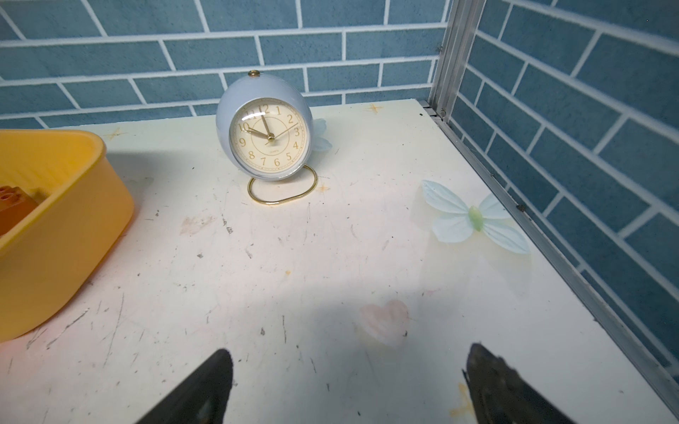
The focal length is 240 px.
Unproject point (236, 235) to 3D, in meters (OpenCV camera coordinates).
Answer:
(-0.099, 0.016, 0.227)

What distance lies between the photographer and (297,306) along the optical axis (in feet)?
0.609

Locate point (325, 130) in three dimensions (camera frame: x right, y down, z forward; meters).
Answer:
(-0.023, -0.124, 0.360)

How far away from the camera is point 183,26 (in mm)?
317

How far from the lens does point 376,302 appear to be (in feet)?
0.619

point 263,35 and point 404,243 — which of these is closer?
point 404,243

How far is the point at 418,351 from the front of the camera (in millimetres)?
167

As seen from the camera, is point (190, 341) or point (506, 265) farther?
point (506, 265)

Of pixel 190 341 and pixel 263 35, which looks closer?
pixel 190 341

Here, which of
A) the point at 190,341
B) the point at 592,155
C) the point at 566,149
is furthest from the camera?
the point at 566,149

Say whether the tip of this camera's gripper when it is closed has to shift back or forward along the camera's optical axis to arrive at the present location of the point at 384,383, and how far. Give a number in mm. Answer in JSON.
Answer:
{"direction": "forward", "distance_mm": 59}

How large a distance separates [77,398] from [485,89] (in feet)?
1.717

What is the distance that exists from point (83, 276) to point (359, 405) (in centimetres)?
22.7

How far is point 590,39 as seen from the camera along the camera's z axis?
22.9cm

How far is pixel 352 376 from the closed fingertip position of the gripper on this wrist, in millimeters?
77

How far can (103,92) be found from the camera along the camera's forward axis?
1.169 feet

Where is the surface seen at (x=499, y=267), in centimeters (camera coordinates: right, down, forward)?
(14.0, 4.1, 21.1)

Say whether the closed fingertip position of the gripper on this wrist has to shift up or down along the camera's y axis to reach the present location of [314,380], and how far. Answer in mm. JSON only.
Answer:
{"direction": "down", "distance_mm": 47}

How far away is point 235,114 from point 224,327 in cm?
15.8

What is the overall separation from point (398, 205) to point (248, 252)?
0.157 m

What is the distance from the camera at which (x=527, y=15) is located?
0.944 ft

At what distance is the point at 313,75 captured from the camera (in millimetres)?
378

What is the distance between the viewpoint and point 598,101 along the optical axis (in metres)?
0.226

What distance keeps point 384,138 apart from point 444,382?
11.06 inches

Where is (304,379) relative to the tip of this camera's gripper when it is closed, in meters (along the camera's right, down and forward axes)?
(-0.025, 0.047, 0.060)

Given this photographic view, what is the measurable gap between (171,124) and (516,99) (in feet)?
1.614

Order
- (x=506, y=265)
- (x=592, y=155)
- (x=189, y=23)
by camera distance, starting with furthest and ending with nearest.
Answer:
(x=189, y=23) > (x=592, y=155) > (x=506, y=265)
